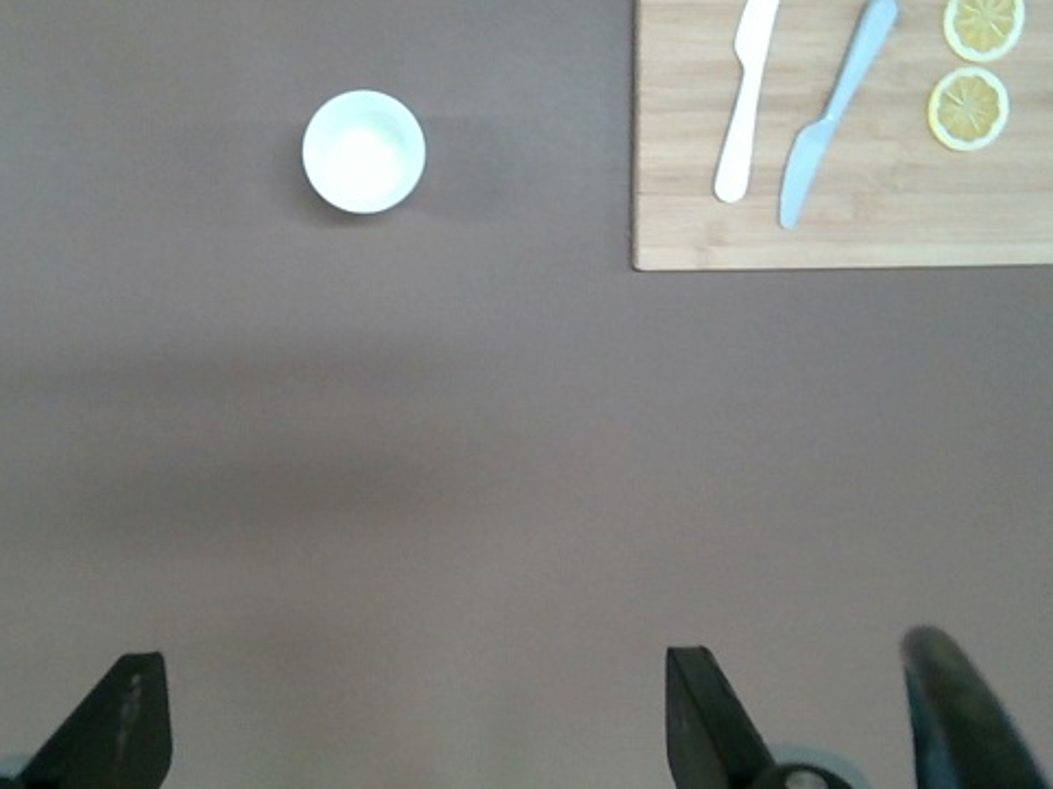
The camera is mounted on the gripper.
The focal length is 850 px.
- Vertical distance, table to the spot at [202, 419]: 0.0 cm
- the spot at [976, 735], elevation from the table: 53.4 cm
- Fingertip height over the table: 47.5 cm
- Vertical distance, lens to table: 62.8 cm
